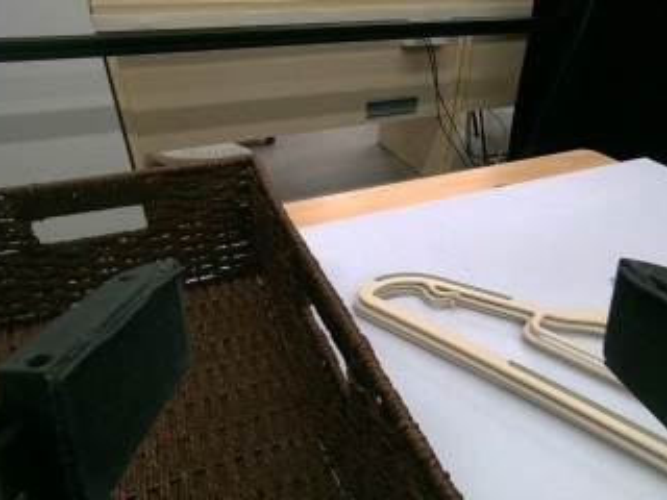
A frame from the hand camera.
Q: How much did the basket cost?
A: I can't tell the basket's price from the photo.
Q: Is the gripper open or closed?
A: The gripper is open, with its two fingers wide apart.
Q: Which is closer to where the photo was taken from, the basket near (x=219, y=209) or the spot at pixel (x=349, y=171)?
A: the basket near (x=219, y=209)
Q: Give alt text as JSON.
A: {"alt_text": "A dark brown woven basket beside cream-coloured hangers on a white-covered table, seen between two black gripper fingers."}
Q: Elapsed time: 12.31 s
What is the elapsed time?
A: The elapsed time is 12.31 s.
